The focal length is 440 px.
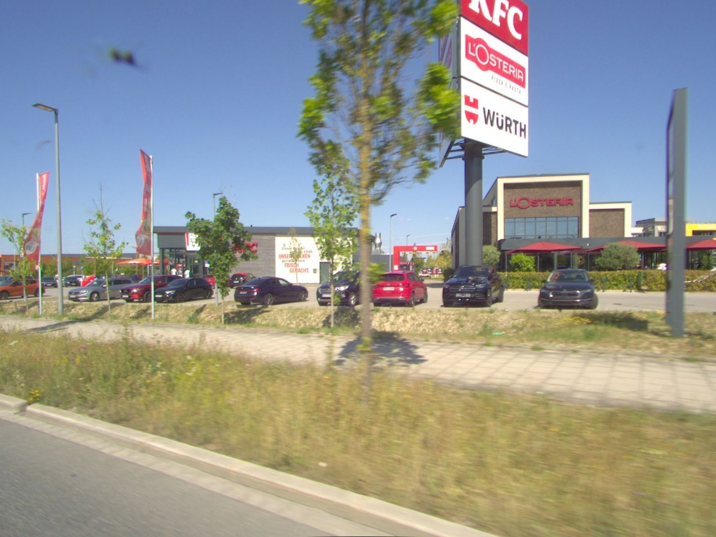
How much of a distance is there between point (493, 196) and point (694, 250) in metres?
17.2

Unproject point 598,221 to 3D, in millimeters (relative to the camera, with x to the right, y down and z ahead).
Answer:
(21823, -4112, 39798)

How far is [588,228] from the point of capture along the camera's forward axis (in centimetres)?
3945

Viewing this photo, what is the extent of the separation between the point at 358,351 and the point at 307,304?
15454mm

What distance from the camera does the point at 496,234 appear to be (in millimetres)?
41374

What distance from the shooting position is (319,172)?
472cm

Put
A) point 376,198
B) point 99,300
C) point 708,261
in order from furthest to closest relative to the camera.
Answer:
point 708,261
point 99,300
point 376,198

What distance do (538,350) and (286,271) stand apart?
42.1 meters

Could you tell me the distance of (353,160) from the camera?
4172 millimetres

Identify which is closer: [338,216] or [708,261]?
[338,216]

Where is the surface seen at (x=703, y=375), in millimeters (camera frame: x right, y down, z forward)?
(4613, 1370, 5815)

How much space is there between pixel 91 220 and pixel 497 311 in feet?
60.5

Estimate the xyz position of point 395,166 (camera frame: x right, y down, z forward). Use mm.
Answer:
(371, -979, 4398)

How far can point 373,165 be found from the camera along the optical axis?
14.9ft

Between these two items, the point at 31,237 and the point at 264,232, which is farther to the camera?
the point at 264,232

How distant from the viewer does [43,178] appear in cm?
2146

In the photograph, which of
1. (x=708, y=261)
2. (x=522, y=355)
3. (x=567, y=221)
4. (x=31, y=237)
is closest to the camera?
(x=522, y=355)

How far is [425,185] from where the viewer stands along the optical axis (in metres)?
4.65

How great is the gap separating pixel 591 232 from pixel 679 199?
35.5 metres

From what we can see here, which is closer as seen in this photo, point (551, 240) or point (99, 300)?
point (99, 300)

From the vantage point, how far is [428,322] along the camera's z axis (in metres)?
16.6

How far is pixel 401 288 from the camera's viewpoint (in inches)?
744

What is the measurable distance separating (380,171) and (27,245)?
71.9 feet
